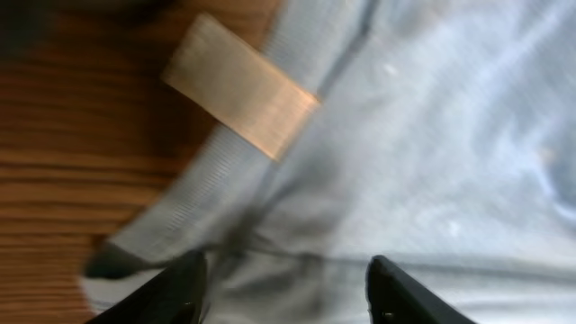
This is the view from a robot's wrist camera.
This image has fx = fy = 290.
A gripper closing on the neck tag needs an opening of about 0.028 meters.
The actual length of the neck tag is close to 0.051 meters.
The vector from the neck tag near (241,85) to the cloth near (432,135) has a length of 0.082 meters.
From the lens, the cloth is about 0.124 meters away.
